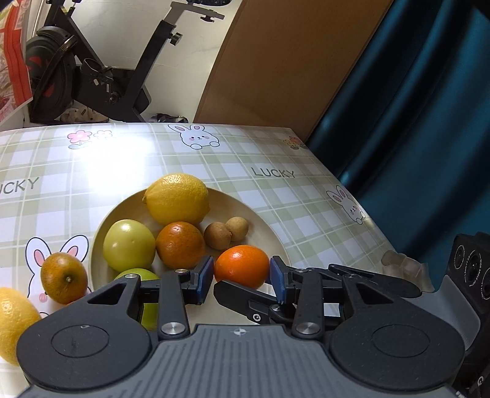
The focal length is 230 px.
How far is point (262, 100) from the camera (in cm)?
52.8
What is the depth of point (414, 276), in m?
0.273
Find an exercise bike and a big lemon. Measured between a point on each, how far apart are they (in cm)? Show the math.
Exercise bike: pixel (116, 93), depth: about 74.5 cm
Big lemon: pixel (177, 197), depth: about 20.0 cm
Difference across the image: about 63.2 cm
Depth difference = 74.5 - 20.0 = 54.5 cm
Total distance = sqrt(difference across the image^2 + depth difference^2) = sqrt(63.2^2 + 54.5^2) = 83.5 cm
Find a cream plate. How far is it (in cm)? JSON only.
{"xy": [225, 206], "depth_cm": 26.2}
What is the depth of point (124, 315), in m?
0.062
